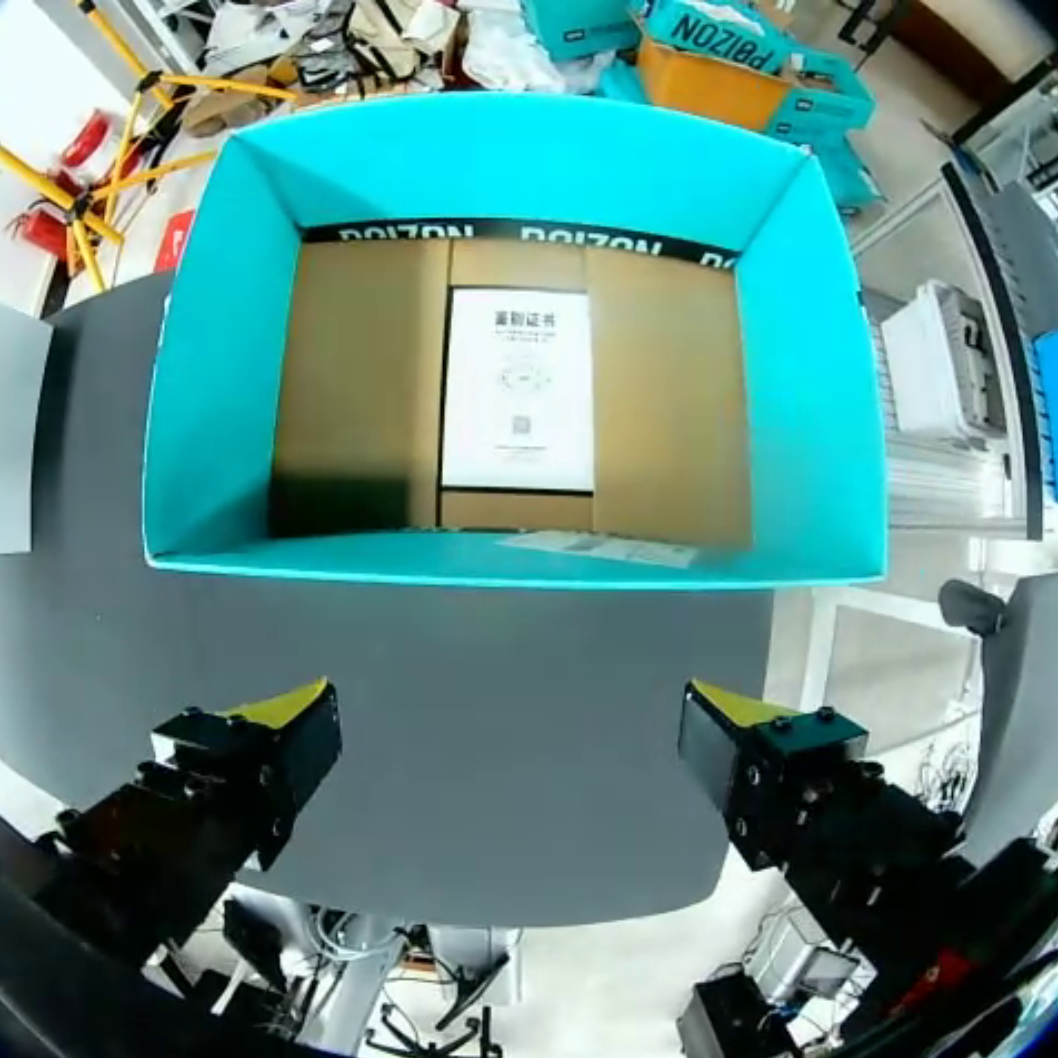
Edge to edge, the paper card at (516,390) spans 11.3 cm.
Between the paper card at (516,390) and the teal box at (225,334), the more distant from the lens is the paper card.
